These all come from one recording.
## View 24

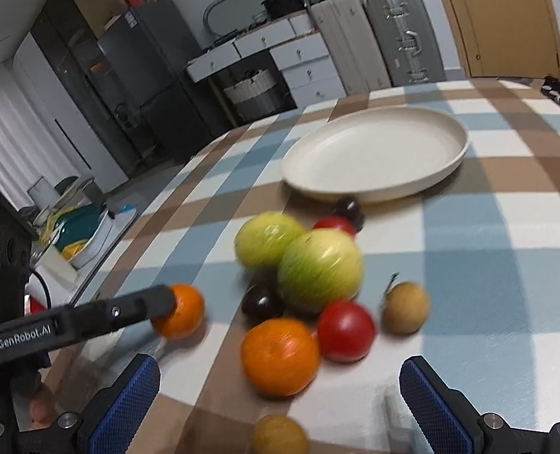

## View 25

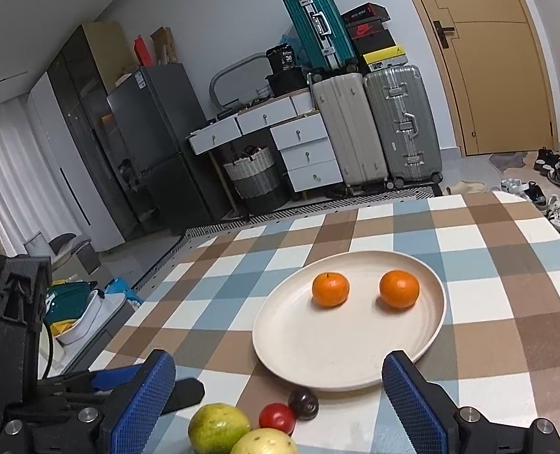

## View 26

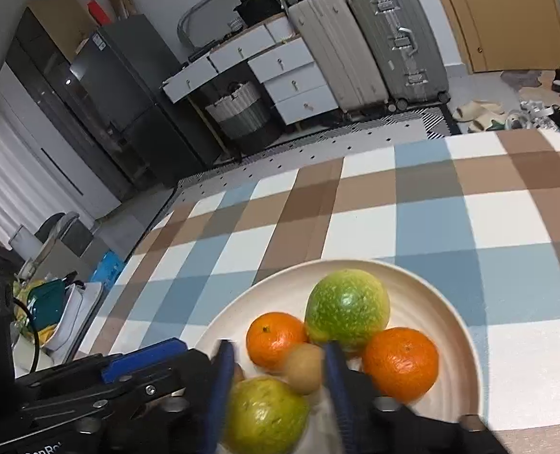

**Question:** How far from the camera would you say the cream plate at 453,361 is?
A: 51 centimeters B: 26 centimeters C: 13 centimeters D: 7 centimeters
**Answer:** C

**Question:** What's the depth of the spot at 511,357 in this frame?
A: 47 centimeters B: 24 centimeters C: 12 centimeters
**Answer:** C

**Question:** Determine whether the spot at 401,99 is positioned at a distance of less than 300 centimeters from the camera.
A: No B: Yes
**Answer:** B

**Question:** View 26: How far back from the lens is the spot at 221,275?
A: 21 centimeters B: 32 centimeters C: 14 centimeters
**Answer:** B

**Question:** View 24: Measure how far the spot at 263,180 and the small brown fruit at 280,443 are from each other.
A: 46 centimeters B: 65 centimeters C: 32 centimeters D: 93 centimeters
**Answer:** C

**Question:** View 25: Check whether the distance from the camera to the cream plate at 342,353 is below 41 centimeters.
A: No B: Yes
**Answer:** B

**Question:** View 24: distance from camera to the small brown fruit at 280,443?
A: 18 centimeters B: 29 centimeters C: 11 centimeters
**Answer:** C

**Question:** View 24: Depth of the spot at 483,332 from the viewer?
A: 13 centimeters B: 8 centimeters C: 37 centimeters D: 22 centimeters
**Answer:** A

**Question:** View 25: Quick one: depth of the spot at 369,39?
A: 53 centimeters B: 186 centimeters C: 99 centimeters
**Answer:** B

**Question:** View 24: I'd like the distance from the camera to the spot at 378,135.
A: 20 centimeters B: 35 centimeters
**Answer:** B

